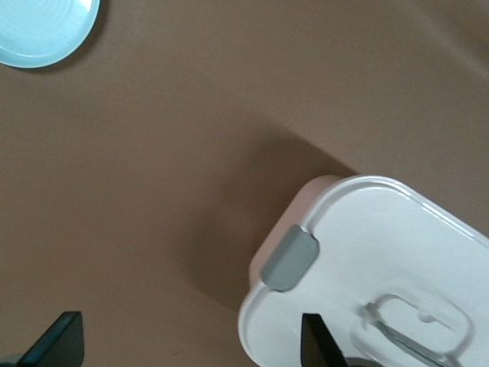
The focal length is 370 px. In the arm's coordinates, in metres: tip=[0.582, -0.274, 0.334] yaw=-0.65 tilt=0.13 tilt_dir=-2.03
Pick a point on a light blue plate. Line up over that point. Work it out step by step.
Light blue plate: at (26, 11)
Where the gripper would land: (200, 185)
Offset right in the image ≈ -0.202 m
Offset up in the image ≈ 0.217 m
Image right, in the arm's axes = (cos(yaw), sin(yaw)) = (cos(-0.65), sin(-0.65)) = (0.796, -0.605)
Image up, in the arm's axes = (-sin(yaw), cos(yaw)) = (0.605, 0.796)
Move = offset right · image right + offset up · image up = -0.202 · (0.796, -0.605) + 0.217 · (0.605, 0.796) = (-0.030, 0.295) m
Target = tip + move = (0.582, -0.274) + (-0.030, 0.295) = (0.552, 0.021) m
Distance to move = √((-0.030)² + 0.295²) = 0.297 m
Lined up already (within 0.02 m)? 0.297 ≥ 0.02, so no
